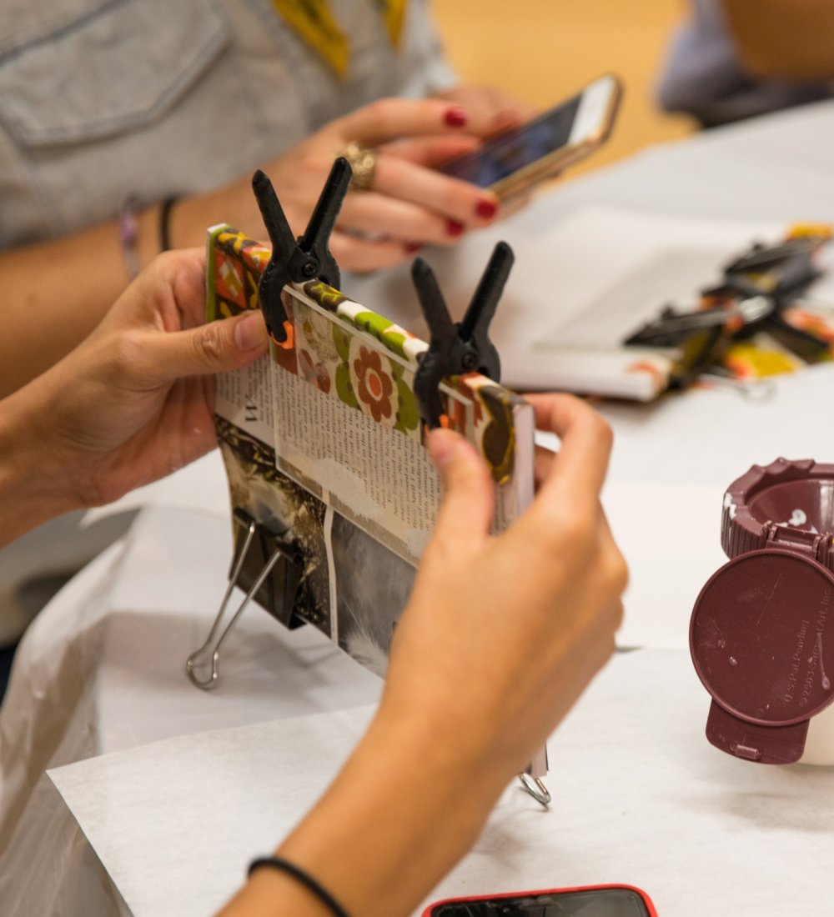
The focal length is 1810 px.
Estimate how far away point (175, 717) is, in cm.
76.8
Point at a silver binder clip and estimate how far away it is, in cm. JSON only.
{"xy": [233, 581], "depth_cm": 80.3}
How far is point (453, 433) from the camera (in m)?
0.64
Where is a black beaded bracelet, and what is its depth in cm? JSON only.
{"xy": [166, 222], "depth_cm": 110.1}
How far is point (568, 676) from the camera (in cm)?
61.5
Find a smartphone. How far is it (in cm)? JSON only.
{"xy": [541, 143], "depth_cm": 106.3}
